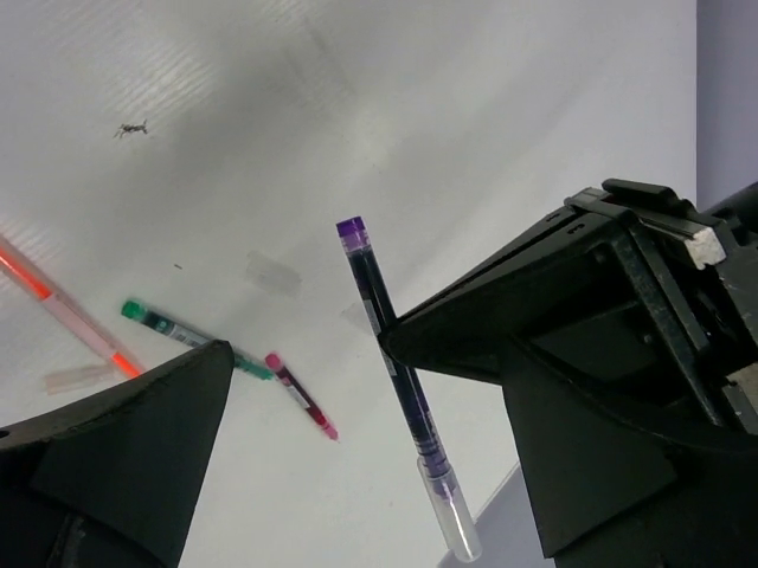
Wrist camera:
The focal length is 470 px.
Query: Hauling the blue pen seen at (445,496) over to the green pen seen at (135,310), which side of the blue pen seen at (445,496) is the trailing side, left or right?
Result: right
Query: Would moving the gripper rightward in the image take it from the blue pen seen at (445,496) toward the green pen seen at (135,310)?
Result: no
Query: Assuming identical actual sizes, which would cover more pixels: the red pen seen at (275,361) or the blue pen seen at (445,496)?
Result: the blue pen
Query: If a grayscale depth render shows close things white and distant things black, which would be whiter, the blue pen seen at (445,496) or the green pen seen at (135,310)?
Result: the blue pen
